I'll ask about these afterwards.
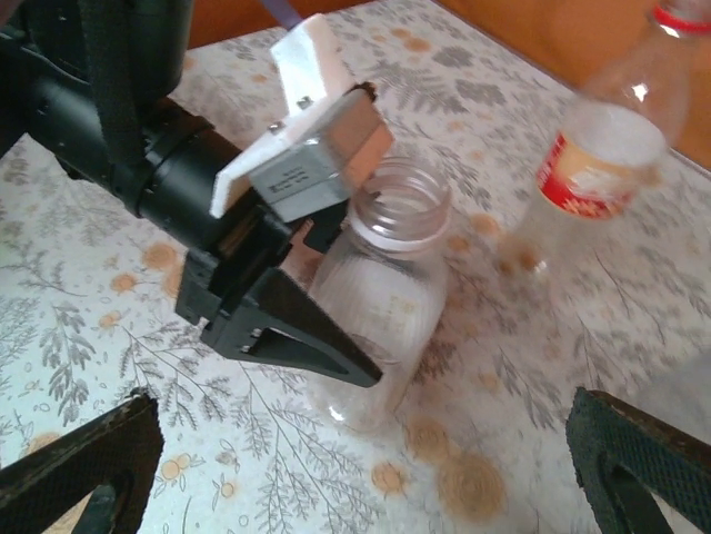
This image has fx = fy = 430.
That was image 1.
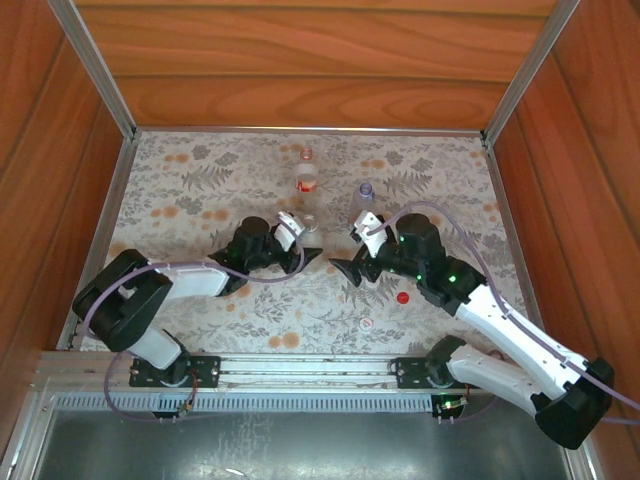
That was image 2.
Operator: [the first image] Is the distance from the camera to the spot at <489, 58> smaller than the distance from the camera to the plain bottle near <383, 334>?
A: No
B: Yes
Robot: A: No
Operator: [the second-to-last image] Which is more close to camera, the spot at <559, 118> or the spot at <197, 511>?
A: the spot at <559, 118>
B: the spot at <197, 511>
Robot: B: the spot at <197, 511>
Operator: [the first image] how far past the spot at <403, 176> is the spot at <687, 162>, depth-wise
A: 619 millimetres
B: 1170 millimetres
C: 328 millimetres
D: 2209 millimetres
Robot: C: 328 millimetres
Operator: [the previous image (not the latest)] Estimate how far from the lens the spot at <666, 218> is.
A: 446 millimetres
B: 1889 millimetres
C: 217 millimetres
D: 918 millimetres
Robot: A: 446 millimetres
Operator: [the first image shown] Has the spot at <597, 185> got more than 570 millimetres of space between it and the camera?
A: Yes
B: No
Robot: B: No
